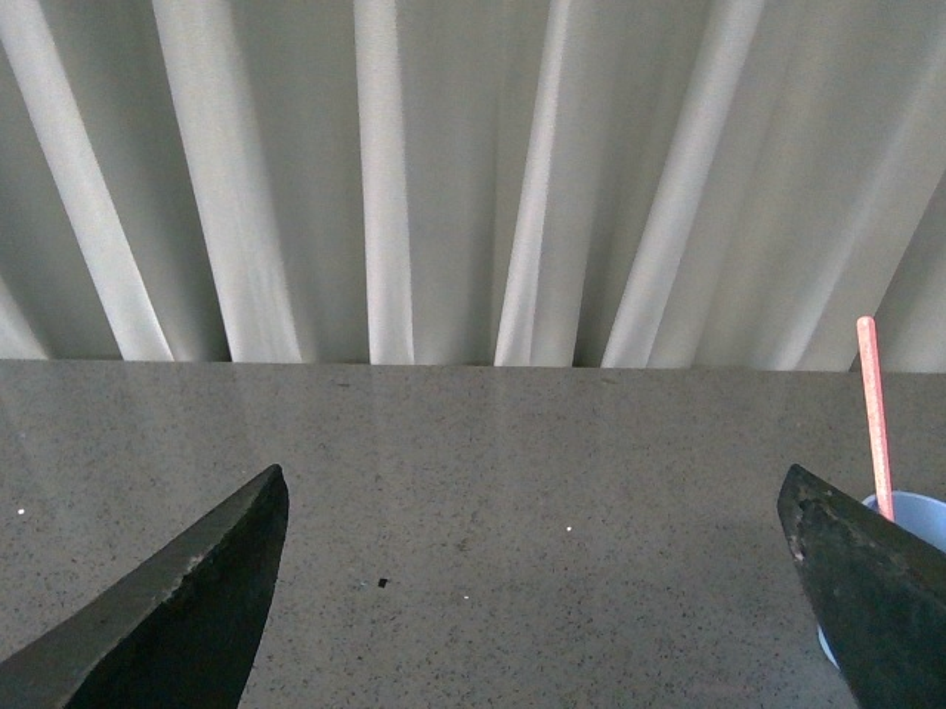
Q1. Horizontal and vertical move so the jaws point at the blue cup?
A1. 236 millimeters to the right, 162 millimeters down

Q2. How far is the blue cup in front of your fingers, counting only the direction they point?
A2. 158 millimeters

